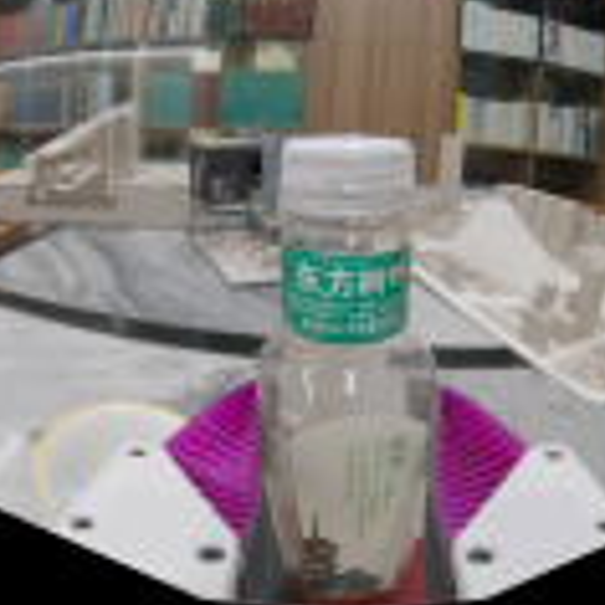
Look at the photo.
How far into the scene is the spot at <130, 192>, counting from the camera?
85 centimetres.
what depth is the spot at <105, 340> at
48 centimetres.
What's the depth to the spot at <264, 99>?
212 centimetres.
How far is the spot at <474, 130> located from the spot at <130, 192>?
181 centimetres.
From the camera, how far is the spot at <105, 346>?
47 centimetres.
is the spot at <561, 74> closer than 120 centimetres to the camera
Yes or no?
No.
